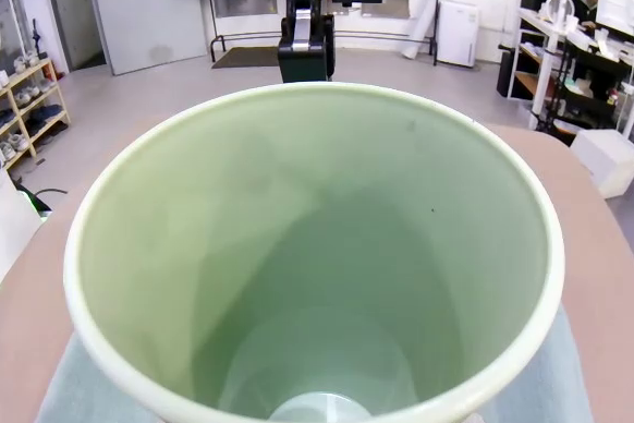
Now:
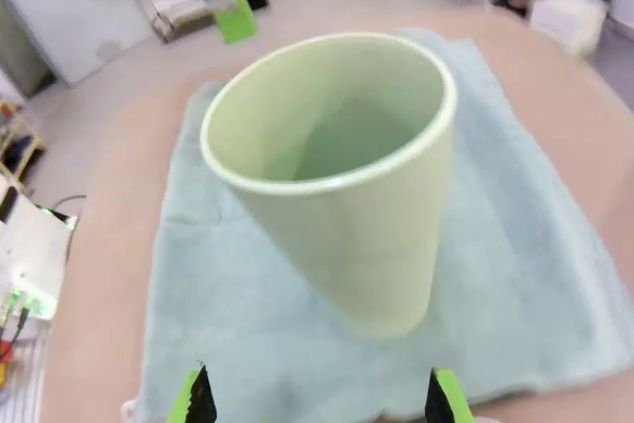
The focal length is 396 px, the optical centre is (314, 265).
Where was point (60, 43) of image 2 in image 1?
[120, 28]
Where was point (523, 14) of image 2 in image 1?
[568, 144]
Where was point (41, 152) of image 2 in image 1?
[64, 126]
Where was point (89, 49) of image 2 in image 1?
[145, 46]
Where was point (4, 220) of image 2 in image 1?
out of view
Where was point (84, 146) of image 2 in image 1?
[104, 137]
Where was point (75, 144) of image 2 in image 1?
[97, 132]
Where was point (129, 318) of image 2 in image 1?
[44, 360]
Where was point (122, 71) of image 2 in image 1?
[167, 79]
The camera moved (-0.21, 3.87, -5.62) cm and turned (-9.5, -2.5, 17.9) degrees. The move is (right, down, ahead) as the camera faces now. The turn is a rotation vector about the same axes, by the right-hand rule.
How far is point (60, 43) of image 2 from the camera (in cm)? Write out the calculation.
Same point in image 1: (120, 28)
Lens distortion: too large to triangulate
Depth by eye ≈ 284.4 cm
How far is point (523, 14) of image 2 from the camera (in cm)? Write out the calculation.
Same point in image 1: (568, 144)
Lens distortion: too large to triangulate
Depth by eye ≈ 189.4 cm
